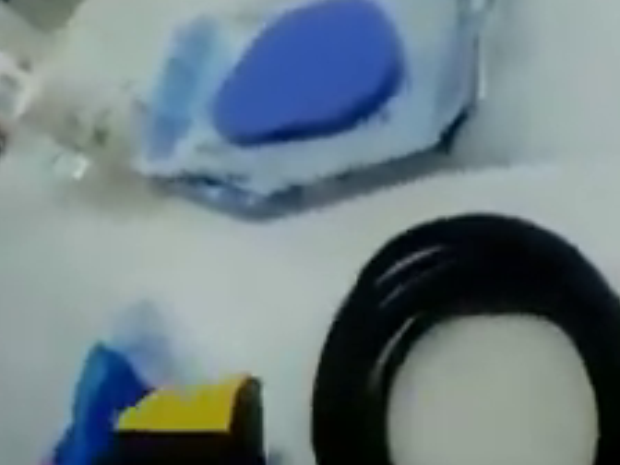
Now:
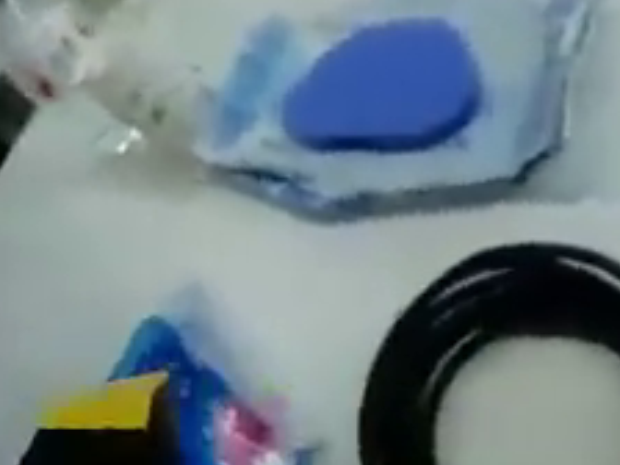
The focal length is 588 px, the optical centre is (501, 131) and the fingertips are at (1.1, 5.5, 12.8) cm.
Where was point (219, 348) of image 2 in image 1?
[167, 366]
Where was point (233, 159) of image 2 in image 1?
[171, 168]
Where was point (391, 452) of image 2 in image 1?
[344, 451]
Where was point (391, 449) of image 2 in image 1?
[344, 448]
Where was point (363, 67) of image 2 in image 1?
[288, 53]
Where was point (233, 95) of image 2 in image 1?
[165, 104]
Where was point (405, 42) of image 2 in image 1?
[325, 21]
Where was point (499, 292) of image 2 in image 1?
[438, 270]
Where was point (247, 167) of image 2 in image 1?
[185, 174]
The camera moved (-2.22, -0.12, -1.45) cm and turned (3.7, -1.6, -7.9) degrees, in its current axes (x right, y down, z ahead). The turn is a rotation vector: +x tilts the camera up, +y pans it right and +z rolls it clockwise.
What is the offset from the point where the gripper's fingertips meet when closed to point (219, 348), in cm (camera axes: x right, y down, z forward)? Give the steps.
Match in image 1: (167, 366)
Lens distortion: too large to triangulate
Estimated depth ≈ 18.9 cm
Right of the camera ≈ -10.5 cm
Down from the camera ≈ 8.1 cm
From the fingertips = (right, down, depth) - fingertips = (-10.5, 8.1, 18.9) - (1.1, 5.5, 12.8) = (-11.6, 2.6, 6.1) cm
Between the fingers? no
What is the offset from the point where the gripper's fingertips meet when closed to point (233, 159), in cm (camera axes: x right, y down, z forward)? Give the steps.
Match in image 1: (171, 168)
Lens distortion: too large to triangulate
Estimated depth ≈ 27.6 cm
Right of the camera ≈ -13.6 cm
Down from the camera ≈ 1.4 cm
From the fingertips = (right, down, depth) - fingertips = (-13.6, 1.4, 27.6) - (1.1, 5.5, 12.8) = (-14.7, -4.1, 14.8) cm
Between the fingers? no
